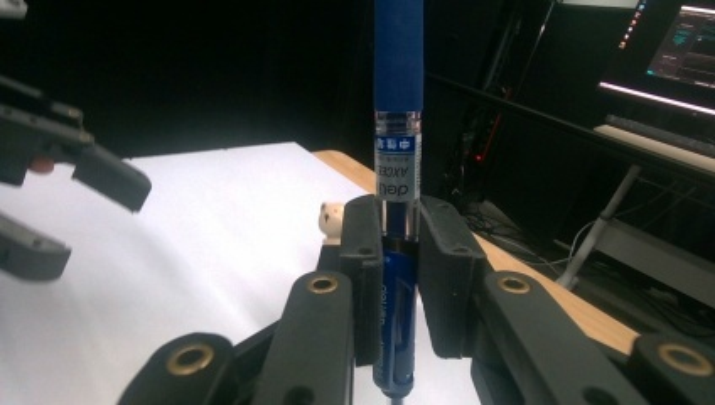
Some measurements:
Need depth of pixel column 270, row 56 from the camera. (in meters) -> 1.196 meters or so.
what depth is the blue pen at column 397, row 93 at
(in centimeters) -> Estimated at 8.6 centimeters.
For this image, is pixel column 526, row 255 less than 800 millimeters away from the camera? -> No.
